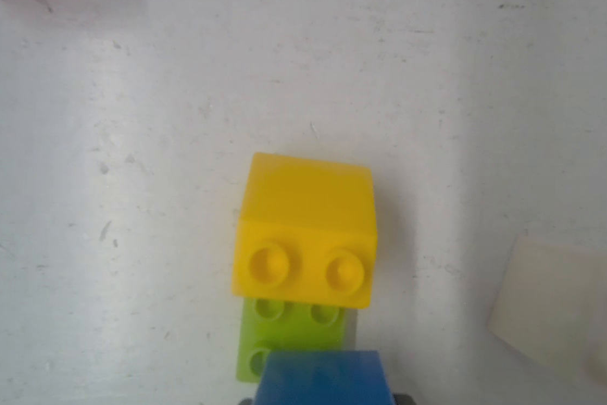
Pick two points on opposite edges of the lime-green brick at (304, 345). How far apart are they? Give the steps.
Physical size ≈ 2.8 cm
Edge pixels: (239, 339), (340, 349)
Size in the image = √((340 - 239)² + (349 - 339)²) = 101 px
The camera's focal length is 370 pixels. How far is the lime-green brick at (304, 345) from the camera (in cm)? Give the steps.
Distance = focal length × physical size / size in the image = 370 × 2.8 / 101 = 10.3 cm
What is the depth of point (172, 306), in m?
0.113
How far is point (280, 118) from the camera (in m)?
0.113
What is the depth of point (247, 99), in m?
0.112
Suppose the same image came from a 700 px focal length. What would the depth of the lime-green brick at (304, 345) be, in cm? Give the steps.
Distance = focal length × physical size / size in the image = 700 × 2.8 / 101 = 19.4 cm
